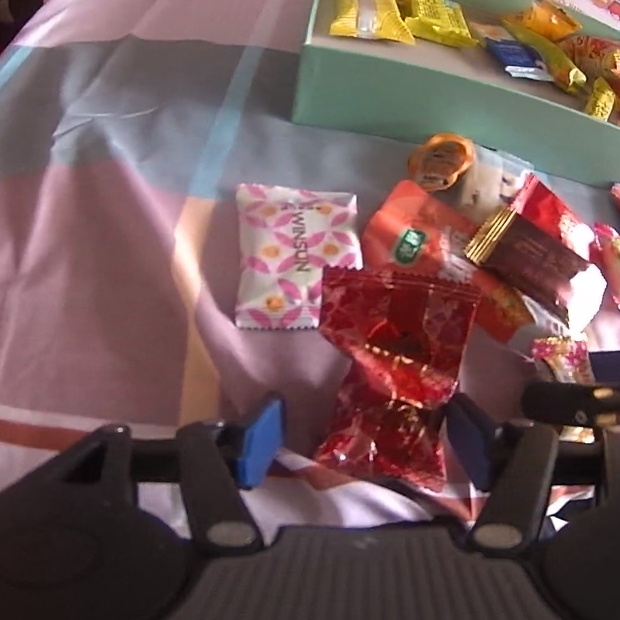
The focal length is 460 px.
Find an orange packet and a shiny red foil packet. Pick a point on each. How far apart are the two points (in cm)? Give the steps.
Orange packet: pixel (414, 233), depth ≈ 21.9 cm
Shiny red foil packet: pixel (404, 327), depth ≈ 15.4 cm
Offset in the image plane ≈ 4.2 cm
Depth offset = 21.9 − 15.4 = 6.5 cm
Straight-line distance = √(offset in the image plane² + depth offset²) = √(4.2² + 6.5²) = 7.7 cm
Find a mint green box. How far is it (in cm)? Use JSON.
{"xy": [394, 90], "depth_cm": 24.2}
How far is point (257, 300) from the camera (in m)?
0.19
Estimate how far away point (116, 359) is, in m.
0.17
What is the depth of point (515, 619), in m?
0.04
